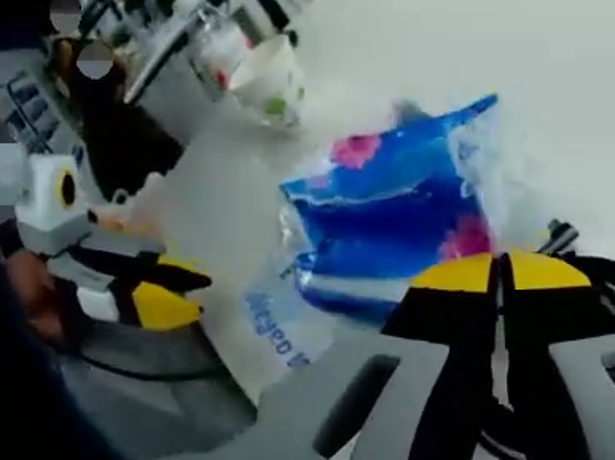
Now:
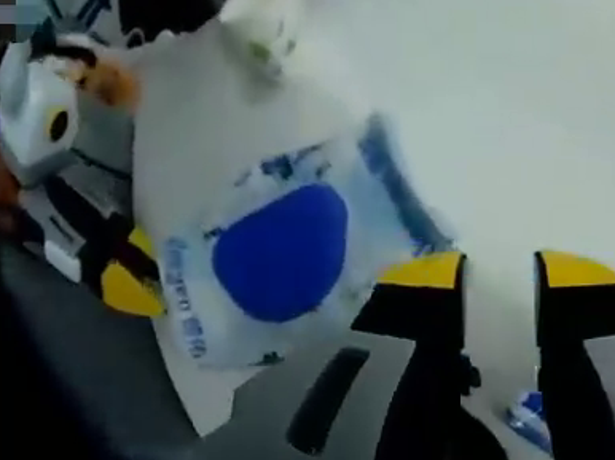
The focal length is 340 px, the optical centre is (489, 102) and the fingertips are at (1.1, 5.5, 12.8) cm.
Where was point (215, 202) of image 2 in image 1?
[278, 246]
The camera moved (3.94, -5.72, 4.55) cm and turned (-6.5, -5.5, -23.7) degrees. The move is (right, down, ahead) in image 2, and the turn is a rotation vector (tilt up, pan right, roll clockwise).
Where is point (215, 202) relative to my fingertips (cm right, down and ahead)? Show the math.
Match in image 1: (278, 246)
Lens distortion: too large to triangulate
Depth ≈ 18.5 cm
Right of the camera ≈ -20.7 cm
Down from the camera ≈ 7.6 cm
From the fingertips = (right, down, depth) − fingertips = (-20.7, 7.6, 18.5) − (1.1, 5.5, 12.8) = (-21.8, 2.1, 5.7) cm
Between the fingers? no
